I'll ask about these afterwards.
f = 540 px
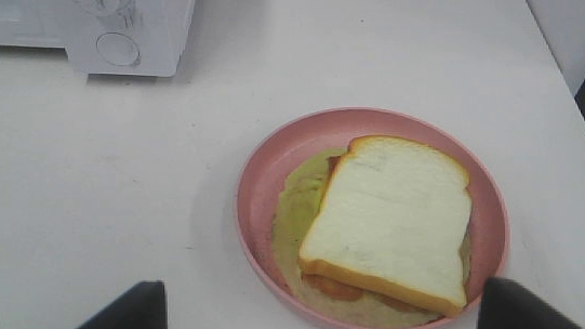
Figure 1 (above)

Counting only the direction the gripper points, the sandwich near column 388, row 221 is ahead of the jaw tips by 23.8 cm.
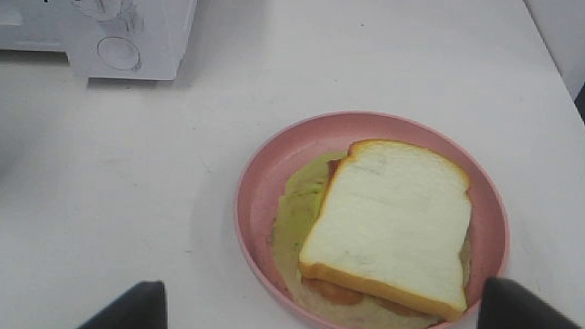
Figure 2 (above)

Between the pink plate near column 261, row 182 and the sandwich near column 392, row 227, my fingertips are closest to the sandwich.
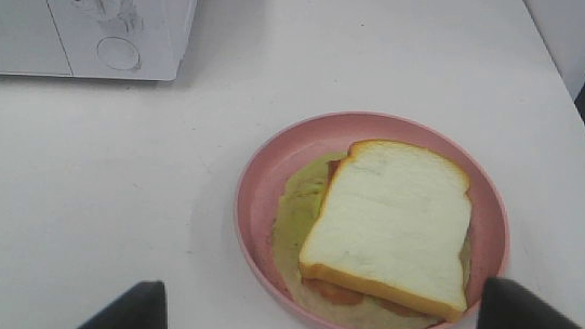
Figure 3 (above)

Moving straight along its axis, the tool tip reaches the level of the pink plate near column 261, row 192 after 30.3 cm.
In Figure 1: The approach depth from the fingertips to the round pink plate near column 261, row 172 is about 31.3 cm.
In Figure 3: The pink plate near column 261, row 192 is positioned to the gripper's left.
